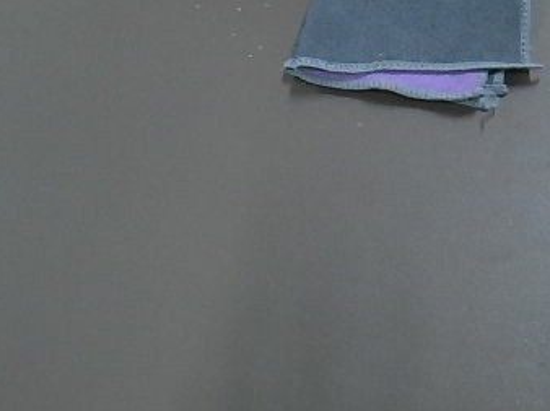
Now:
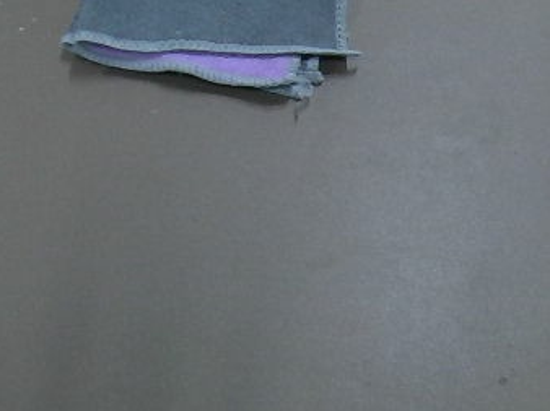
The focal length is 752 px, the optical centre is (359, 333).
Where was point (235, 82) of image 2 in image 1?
[429, 96]
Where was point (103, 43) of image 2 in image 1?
[318, 66]
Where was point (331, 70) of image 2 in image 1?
[515, 82]
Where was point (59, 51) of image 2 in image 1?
[281, 74]
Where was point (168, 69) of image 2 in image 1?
[372, 87]
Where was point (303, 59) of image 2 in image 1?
[490, 73]
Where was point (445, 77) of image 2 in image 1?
out of view
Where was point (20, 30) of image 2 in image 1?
[250, 56]
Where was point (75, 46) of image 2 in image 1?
[295, 70]
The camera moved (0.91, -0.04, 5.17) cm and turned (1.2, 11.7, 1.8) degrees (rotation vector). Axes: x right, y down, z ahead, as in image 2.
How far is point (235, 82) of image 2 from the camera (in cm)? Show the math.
In image 1: (429, 96)
Lens distortion: small
Without the rotation = (429, 96) rotated by (-1.2, -11.7, -1.8) degrees = (268, 113)
Shift in x = 268 − 235 = 33 px
Pixels from centre = 268 − 359 = -91 px
Depth = (focal length × move right − pixels from centre × move ahead) ÷ shift = (752 × 0.91 − (-91) × 5.17) ÷ 33 = (684.32 − (-470.47)) ÷ 33 = 1154.79 ÷ 33 = 35.0 cm
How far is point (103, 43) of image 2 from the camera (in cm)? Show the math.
In image 1: (318, 66)
Lens distortion: small
Without the rotation = (318, 66) rotated by (-1.2, -11.7, -1.8) degrees = (152, 79)
Shift in x = 152 − 103 = 49 px
Pixels from centre = 152 − 359 = -207 px
Depth = (focal length × move right − pixels from centre × move ahead) ÷ shift = (752 × 0.91 − (-207) × 5.17) ÷ 49 = (684.32 − (-1070.19)) ÷ 49 = 1754.51 ÷ 49 = 35.8 cm
